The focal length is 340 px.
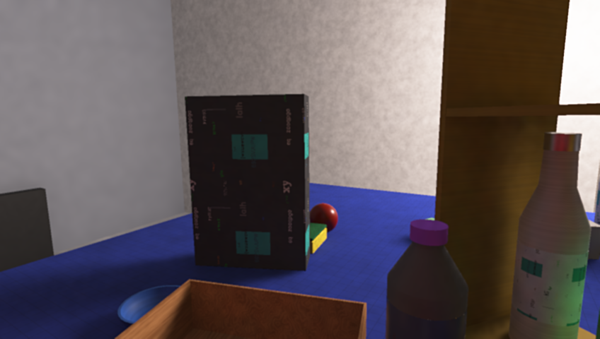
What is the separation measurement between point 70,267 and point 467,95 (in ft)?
2.226

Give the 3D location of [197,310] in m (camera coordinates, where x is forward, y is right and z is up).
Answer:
(0.409, -0.125, -0.171)

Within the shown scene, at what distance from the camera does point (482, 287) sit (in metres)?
0.403

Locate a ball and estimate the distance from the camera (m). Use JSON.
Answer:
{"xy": [324, 216], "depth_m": 0.724}

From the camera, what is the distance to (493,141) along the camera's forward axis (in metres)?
0.376

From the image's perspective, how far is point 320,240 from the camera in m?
0.683

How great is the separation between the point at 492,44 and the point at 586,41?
235.8 centimetres

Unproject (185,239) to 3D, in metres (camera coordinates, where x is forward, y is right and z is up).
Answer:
(0.726, -0.246, -0.151)

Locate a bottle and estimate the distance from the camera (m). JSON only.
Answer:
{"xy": [552, 248], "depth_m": 0.330}

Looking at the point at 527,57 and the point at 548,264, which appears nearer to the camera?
the point at 548,264

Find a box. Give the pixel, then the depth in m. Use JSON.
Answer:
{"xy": [250, 180], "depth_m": 0.559}

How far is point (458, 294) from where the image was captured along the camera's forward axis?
10.46 inches

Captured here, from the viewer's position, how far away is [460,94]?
0.351 m

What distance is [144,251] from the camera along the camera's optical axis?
66.7 centimetres

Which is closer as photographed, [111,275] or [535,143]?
[535,143]

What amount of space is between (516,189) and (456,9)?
0.219m

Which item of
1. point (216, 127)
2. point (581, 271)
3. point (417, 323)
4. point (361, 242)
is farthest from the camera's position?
point (361, 242)

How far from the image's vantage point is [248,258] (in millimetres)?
581

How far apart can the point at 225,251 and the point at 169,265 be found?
10.8 cm

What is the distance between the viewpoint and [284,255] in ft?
1.875
